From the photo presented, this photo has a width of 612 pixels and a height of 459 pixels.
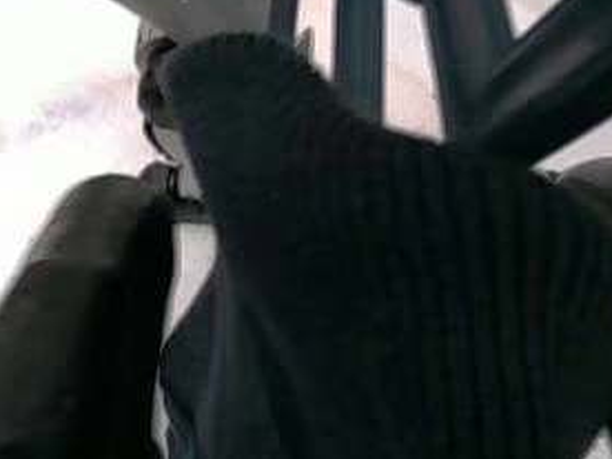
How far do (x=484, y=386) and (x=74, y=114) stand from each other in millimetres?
905

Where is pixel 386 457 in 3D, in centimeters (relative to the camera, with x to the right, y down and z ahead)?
(0.5, 1.5, 6.2)

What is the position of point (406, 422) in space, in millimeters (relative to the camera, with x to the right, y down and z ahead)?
(7, 13, 61)

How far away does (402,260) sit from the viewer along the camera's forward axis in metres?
0.061

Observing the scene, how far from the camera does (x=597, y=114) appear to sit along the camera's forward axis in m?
0.065

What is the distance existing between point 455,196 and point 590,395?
17 mm

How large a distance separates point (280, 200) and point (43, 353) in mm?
22

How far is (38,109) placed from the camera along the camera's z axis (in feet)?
3.031

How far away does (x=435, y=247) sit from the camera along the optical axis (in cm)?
6.1

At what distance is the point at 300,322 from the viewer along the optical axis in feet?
0.215

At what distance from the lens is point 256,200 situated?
6.9 cm

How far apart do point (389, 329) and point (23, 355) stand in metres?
0.028

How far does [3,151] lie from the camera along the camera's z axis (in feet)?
2.985

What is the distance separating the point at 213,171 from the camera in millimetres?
72

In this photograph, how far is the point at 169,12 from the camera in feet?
1.212

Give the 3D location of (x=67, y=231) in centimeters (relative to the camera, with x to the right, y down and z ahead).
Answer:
(-2.2, 0.0, 8.3)
